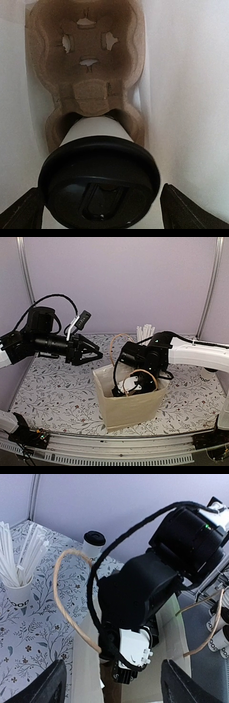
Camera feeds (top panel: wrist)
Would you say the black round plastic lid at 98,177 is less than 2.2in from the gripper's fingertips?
Yes
